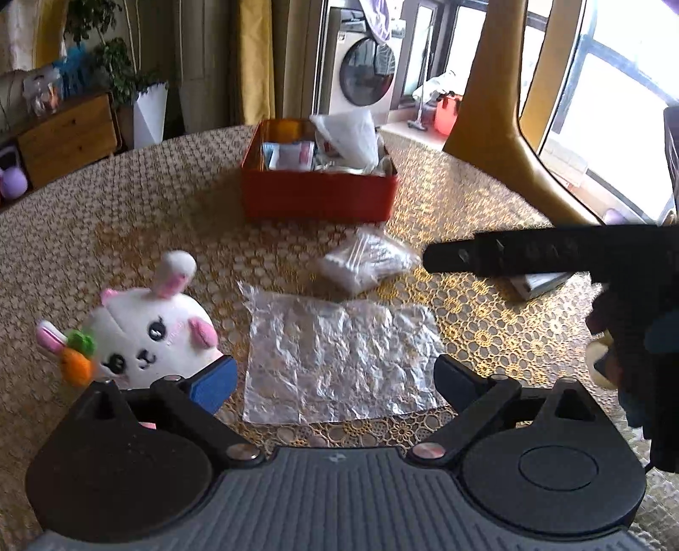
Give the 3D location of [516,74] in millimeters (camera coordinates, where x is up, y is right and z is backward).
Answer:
(525, 456, -580)

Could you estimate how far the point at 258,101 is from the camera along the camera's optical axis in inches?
53.36

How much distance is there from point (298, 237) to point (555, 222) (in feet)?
2.171

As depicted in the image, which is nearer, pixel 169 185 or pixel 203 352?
pixel 203 352

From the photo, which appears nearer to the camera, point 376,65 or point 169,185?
point 169,185

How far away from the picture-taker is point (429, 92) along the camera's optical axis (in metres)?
2.142

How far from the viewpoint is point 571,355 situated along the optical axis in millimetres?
265

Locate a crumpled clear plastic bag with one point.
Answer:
[335, 360]

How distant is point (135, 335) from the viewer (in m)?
0.150

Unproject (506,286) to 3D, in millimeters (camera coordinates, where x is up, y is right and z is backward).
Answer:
(-5, 193, -324)

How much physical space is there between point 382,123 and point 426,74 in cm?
72.6

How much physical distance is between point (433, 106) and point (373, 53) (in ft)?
2.787

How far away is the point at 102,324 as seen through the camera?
5.64 inches

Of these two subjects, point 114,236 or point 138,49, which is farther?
point 138,49

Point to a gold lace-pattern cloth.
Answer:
(127, 238)

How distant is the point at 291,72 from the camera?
4.292 ft

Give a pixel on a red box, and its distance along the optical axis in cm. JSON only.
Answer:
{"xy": [318, 198], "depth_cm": 34.4}

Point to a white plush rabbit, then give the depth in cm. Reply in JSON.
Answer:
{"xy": [148, 329], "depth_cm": 15.6}

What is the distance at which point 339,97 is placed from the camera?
1.596 metres

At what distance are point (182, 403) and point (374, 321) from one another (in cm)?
21.1

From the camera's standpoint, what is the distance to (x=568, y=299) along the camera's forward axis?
12.69 inches
